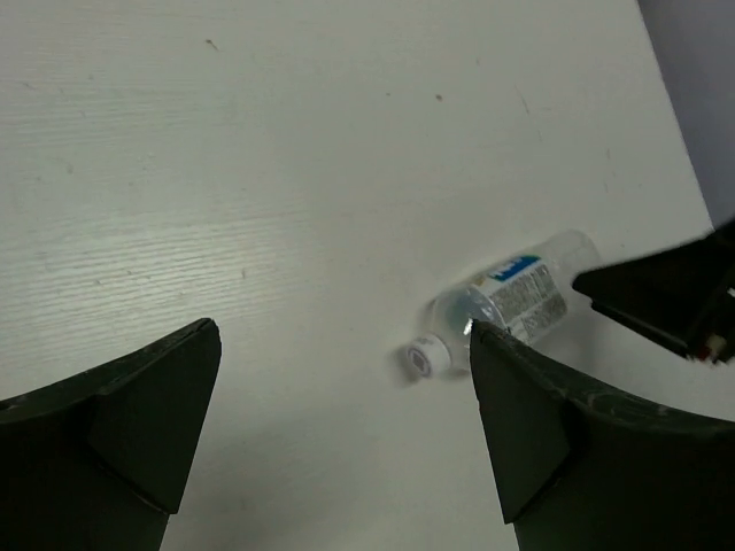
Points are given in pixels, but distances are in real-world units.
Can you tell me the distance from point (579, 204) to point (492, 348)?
0.421m

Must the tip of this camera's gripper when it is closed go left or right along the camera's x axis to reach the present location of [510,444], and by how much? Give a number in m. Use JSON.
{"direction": "right", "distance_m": 0.042}

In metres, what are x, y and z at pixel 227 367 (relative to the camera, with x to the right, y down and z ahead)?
(-0.088, 0.059, 0.302)

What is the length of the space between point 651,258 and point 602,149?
0.921 feet

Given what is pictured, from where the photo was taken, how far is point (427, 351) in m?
0.318

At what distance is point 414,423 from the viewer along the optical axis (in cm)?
35.2

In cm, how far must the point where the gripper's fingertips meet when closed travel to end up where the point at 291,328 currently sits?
18.1

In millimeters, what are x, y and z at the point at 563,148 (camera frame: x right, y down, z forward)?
(222, -142, 485)

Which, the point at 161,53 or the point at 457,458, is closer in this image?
the point at 161,53

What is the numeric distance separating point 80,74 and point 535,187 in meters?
0.400

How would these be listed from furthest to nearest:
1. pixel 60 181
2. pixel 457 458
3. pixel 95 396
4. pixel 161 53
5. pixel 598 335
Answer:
pixel 598 335 → pixel 457 458 → pixel 161 53 → pixel 60 181 → pixel 95 396

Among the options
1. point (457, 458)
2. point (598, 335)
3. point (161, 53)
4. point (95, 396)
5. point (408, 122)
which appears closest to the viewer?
point (95, 396)

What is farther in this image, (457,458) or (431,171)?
(431,171)

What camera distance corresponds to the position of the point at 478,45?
1.503 feet

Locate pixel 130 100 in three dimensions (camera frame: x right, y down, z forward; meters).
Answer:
(-0.156, -0.123, 0.305)

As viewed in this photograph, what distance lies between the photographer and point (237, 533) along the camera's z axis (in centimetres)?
28.6

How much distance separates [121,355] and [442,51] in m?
0.388

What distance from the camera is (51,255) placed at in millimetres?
270

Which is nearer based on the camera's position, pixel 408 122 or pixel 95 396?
pixel 95 396

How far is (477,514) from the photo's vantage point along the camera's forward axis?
361 mm

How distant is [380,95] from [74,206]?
256 millimetres

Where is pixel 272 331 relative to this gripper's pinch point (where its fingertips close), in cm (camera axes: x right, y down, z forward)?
(-5.5, 1.9, 16.9)

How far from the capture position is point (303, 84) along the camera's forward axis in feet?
1.196

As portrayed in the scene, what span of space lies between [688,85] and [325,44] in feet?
1.793

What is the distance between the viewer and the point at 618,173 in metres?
0.519

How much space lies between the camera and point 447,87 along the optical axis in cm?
43.0

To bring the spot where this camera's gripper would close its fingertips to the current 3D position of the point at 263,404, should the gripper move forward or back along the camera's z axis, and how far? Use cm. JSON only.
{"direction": "forward", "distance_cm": 15.7}
